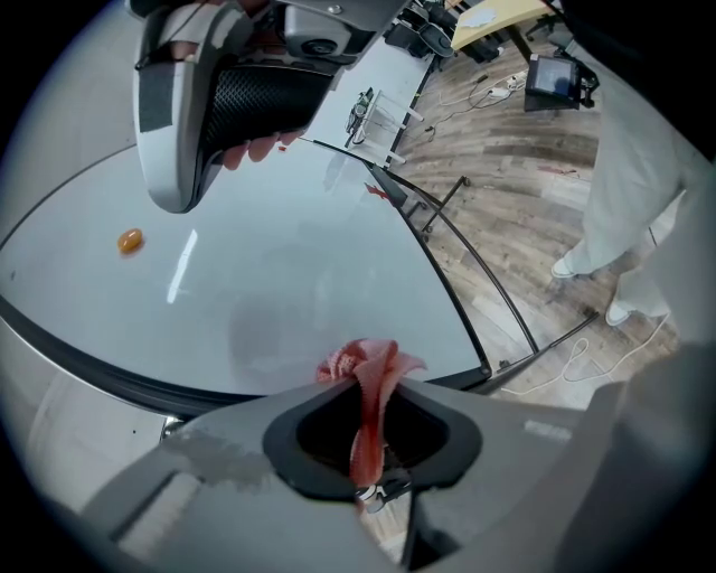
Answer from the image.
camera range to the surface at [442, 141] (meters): 1.31
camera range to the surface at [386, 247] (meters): 0.31
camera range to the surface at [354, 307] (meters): 0.19
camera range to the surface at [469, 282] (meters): 0.98
